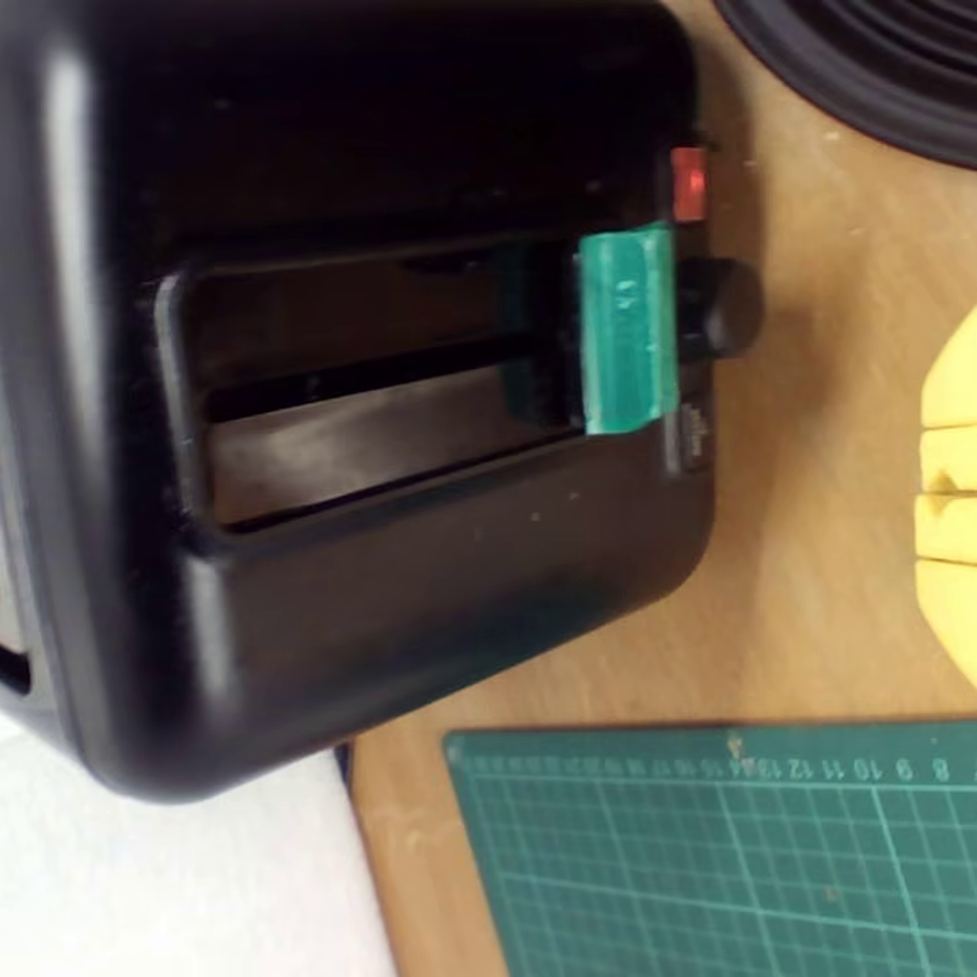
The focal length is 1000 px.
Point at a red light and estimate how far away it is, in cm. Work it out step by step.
Location: (688, 185)
Edge pixels: (689, 147), (689, 221)
Size in pixels = 221 - 147 = 74 px
Real size ≈ 2.5 cm
Depth = focal length × real size / size in pixels = 1000 × 2.5 / 74 = 33.8 cm
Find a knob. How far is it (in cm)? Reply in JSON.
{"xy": [723, 308], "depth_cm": 32.7}
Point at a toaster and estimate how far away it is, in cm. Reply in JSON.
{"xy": [281, 406], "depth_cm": 25.5}
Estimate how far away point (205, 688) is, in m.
0.257
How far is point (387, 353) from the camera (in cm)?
27.3
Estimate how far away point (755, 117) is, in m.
0.365
